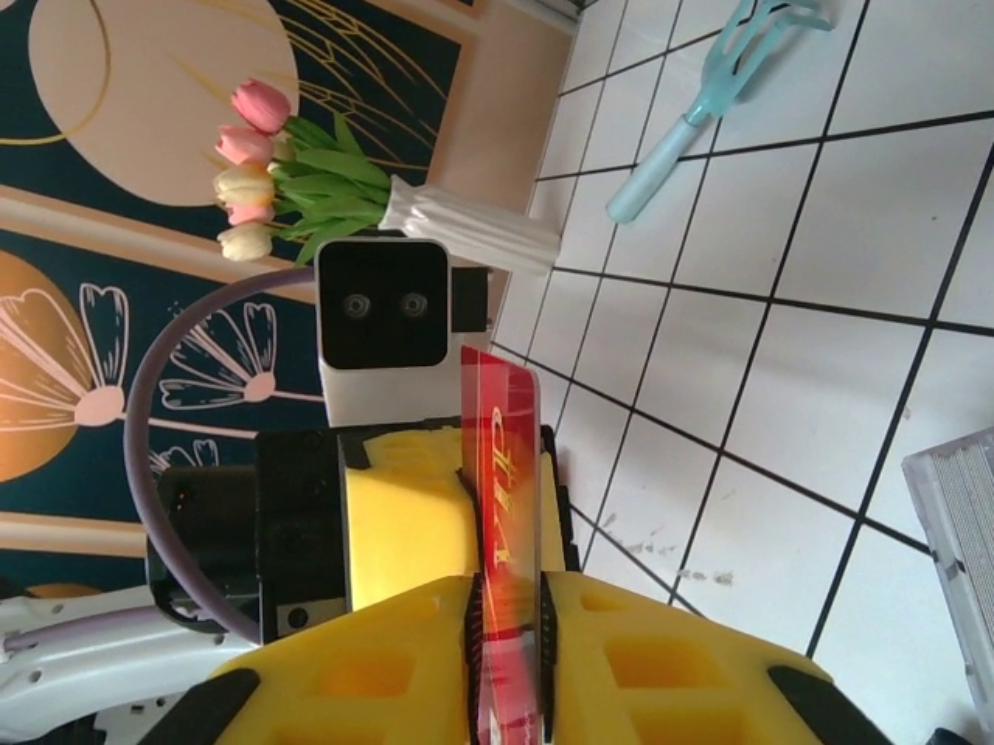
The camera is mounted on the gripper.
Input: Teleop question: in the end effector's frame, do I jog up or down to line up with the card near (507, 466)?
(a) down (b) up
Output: b
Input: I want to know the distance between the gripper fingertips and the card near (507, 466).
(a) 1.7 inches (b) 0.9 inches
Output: b
